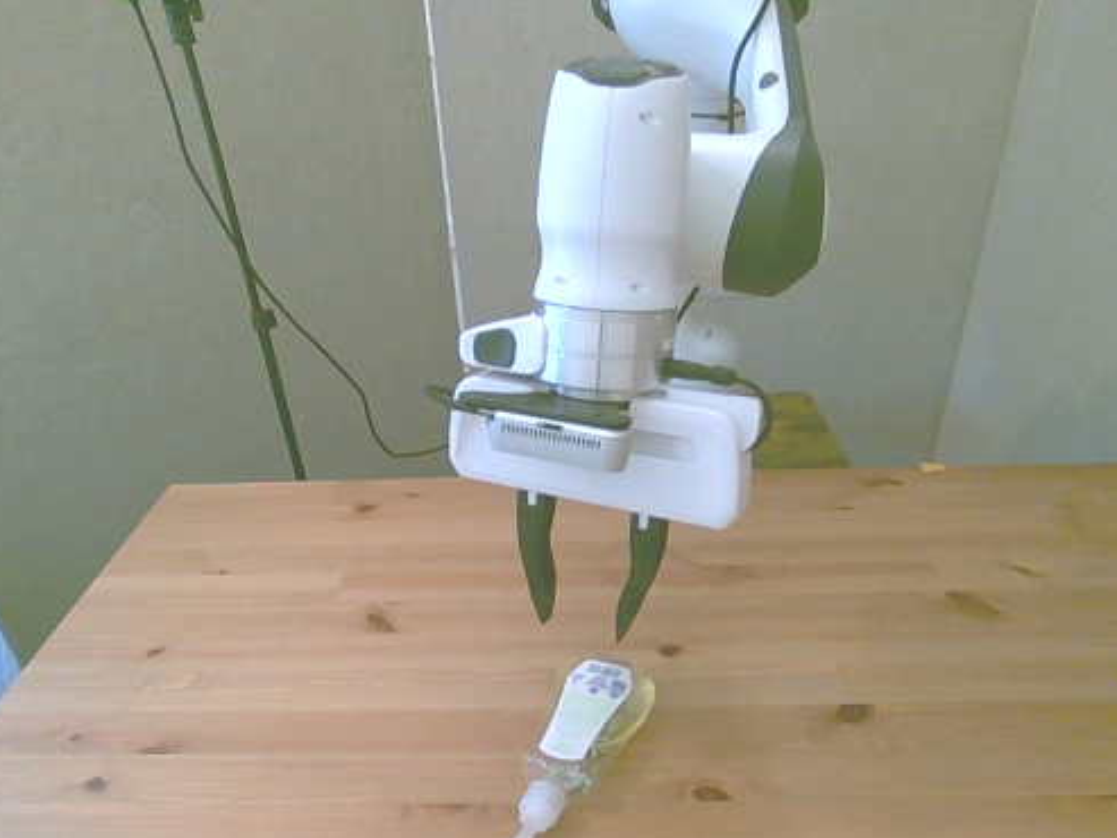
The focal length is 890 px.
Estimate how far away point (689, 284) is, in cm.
59.1
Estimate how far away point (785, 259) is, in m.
0.55
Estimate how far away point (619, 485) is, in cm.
55.6
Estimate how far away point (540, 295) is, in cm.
51.7
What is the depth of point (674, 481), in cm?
53.9
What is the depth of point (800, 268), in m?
0.57
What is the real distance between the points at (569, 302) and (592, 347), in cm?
2.8
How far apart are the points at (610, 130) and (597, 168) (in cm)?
2.0
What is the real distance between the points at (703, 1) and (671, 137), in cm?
23.2
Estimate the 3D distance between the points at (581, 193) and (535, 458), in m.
0.17
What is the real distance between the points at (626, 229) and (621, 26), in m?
0.31
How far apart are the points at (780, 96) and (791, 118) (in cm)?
2.4
